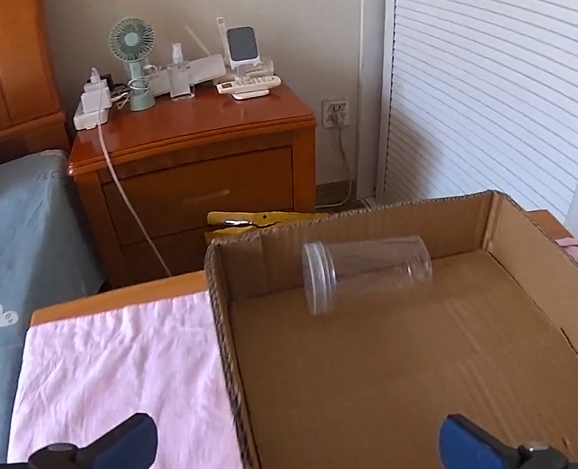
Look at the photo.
So how far away from us is point (323, 224) in this picture? 35.0 cm
Which one is less deep in the scene, point (510, 41) or point (336, 377)? point (336, 377)
Say which is more distant from the camera: point (193, 28) or point (114, 227). point (193, 28)
what depth is point (262, 83) at 96.7 cm
